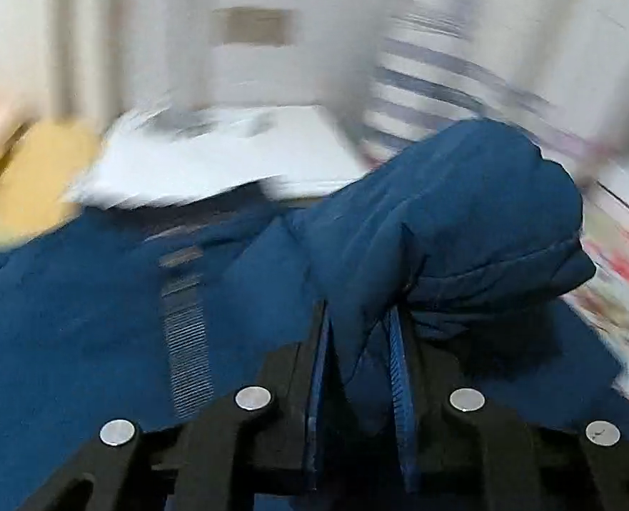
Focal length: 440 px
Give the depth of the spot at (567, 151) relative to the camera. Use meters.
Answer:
Looks like 0.477 metres.
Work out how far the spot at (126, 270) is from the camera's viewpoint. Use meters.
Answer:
The depth is 0.293 metres.
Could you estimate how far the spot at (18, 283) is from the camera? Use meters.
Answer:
Roughly 0.271 metres.
